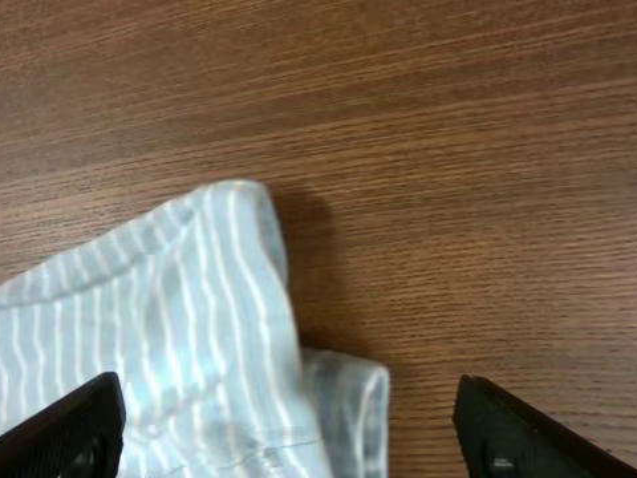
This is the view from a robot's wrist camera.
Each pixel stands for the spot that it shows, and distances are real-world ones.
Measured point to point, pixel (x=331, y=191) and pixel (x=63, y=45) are 147 mm apart.
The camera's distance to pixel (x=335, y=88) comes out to 172 mm.
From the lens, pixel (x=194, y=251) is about 173 mm away.
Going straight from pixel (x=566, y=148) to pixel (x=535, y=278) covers 48 mm.
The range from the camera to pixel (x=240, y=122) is 178 mm.
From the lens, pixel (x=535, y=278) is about 155 mm away.
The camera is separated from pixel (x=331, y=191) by 169 mm.
